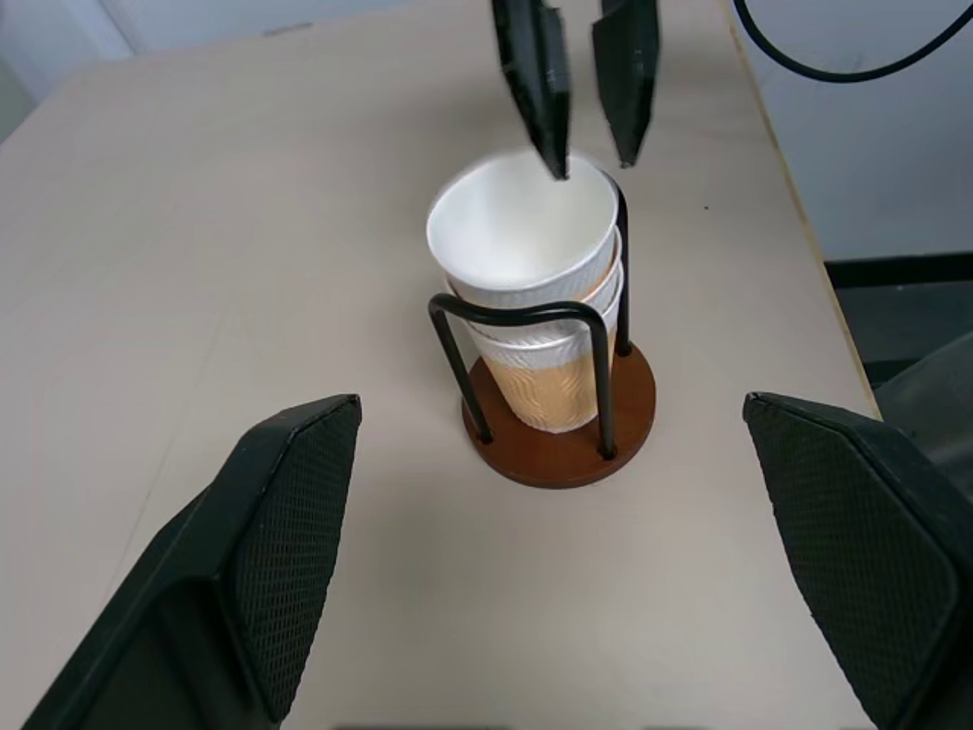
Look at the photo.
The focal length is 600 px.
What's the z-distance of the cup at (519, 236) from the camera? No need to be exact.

25 cm

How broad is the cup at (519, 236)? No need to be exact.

7 cm

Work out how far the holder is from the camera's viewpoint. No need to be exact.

30 cm

